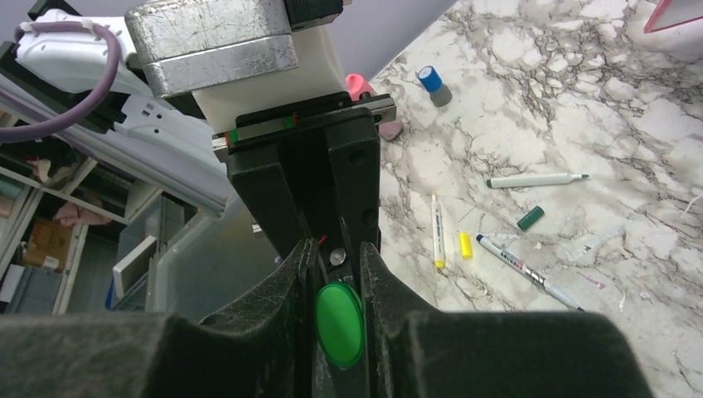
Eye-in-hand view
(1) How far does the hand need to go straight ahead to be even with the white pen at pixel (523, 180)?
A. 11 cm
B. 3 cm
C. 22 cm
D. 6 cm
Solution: C.
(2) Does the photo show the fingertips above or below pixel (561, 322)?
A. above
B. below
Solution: A.
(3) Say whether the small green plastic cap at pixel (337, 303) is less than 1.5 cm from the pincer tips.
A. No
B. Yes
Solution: A.
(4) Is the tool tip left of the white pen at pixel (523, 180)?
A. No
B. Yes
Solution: B.
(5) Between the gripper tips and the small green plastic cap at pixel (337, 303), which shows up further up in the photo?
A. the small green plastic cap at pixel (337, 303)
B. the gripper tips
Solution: B.
